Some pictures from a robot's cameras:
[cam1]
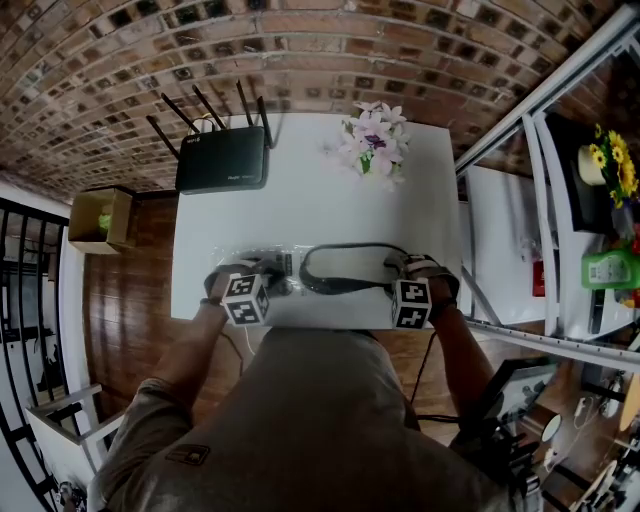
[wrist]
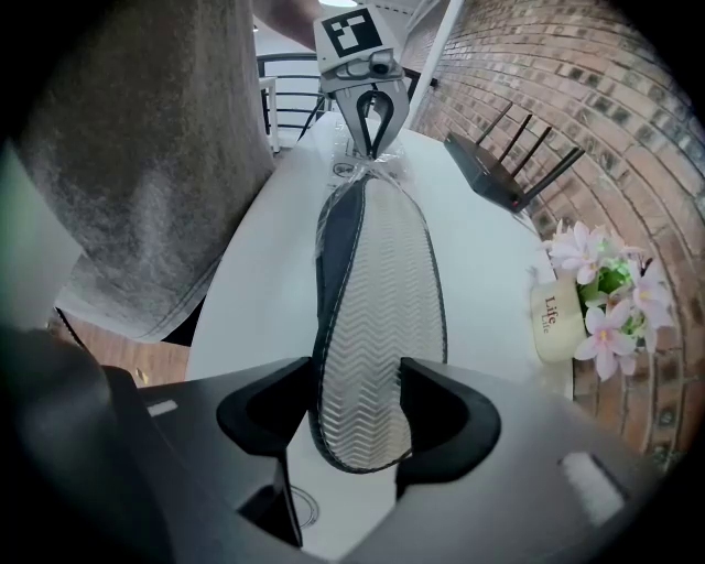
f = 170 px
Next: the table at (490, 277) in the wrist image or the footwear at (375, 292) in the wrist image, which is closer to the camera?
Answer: the footwear
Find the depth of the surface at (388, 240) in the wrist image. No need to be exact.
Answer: ~0.13 m
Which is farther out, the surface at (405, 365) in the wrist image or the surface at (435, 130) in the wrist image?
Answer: the surface at (435, 130) in the wrist image
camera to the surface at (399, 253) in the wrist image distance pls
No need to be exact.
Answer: ~0.12 m
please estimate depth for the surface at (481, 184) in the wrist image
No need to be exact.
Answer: ~0.27 m
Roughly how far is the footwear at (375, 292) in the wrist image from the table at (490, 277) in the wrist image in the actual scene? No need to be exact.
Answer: ~0.19 m
